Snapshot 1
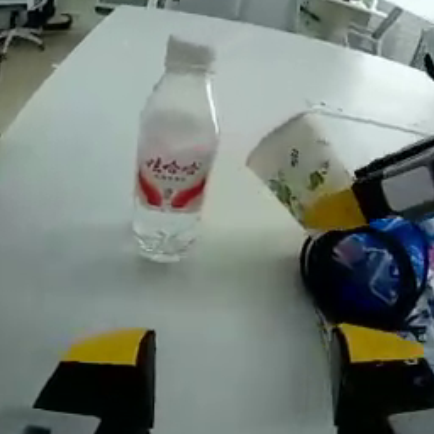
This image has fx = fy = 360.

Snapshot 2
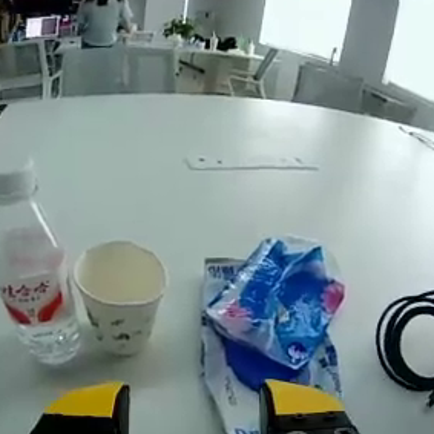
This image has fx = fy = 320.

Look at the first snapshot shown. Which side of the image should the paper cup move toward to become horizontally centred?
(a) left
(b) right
(a)
